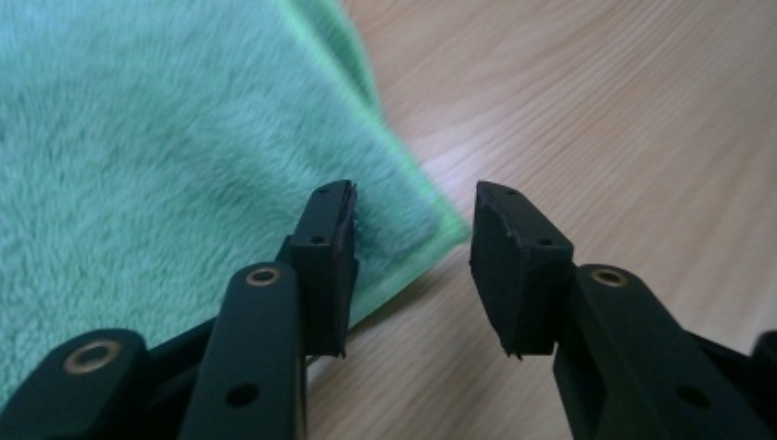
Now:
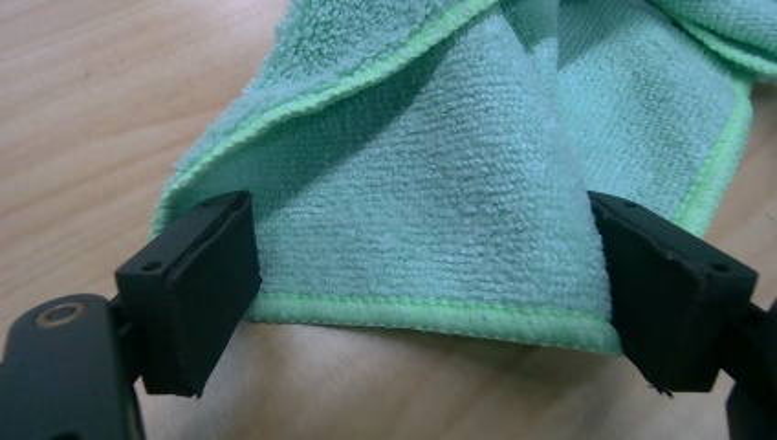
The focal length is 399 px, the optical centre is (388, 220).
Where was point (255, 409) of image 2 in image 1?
out of view
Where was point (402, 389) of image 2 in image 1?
out of view
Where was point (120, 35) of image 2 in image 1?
out of view
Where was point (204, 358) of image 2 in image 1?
on the gripper
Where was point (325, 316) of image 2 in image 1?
out of view
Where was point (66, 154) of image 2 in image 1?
out of view
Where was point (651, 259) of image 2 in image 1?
on the gripper
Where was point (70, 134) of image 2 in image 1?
out of view
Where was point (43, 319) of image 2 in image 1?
on the gripper
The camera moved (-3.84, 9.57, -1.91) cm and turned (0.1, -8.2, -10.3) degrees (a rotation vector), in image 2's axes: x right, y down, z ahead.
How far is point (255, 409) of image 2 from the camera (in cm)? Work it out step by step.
Match in image 1: out of view, so can't triangulate
Depth ≈ 9.0 cm
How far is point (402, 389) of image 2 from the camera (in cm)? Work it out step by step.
Match in image 1: out of view, so can't triangulate
Depth ≈ 9.2 cm
